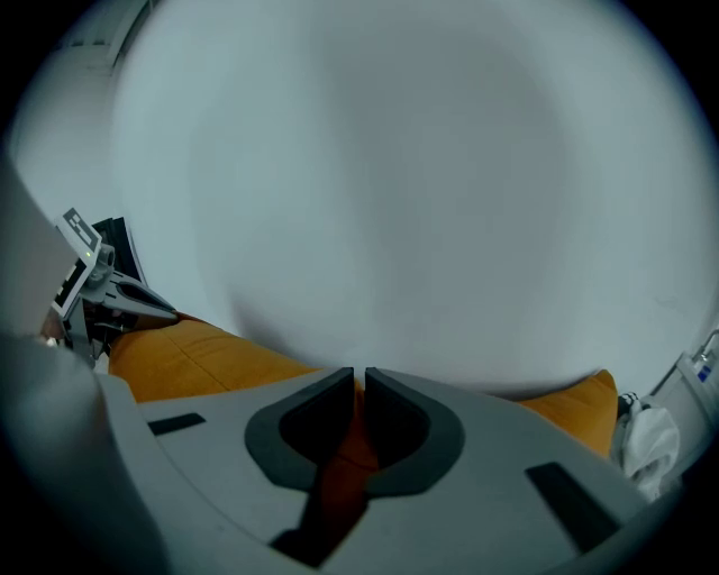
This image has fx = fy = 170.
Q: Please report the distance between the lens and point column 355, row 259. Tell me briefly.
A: About 163 millimetres from the camera.
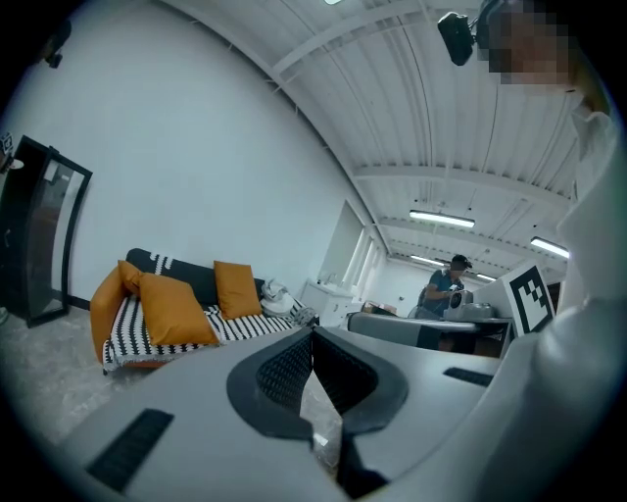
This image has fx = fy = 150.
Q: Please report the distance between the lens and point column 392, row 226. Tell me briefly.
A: About 3540 millimetres from the camera.
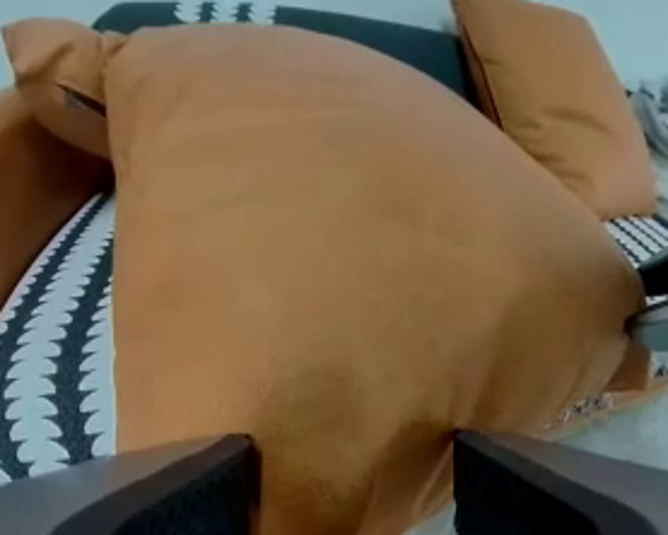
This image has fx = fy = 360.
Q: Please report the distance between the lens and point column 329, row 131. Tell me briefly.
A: About 176 millimetres from the camera.
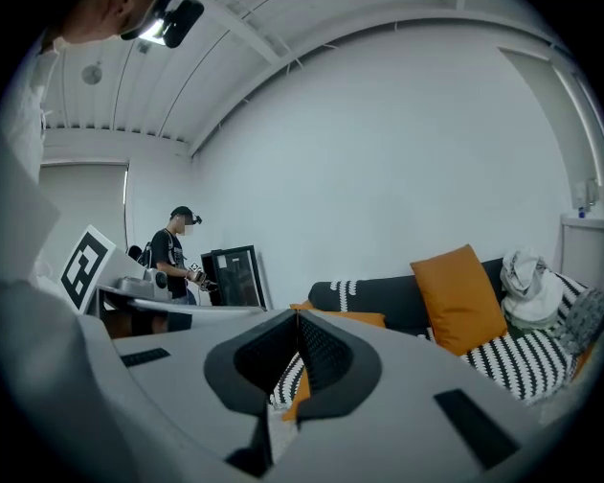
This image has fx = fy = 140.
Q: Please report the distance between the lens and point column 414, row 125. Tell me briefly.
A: About 617 millimetres from the camera.
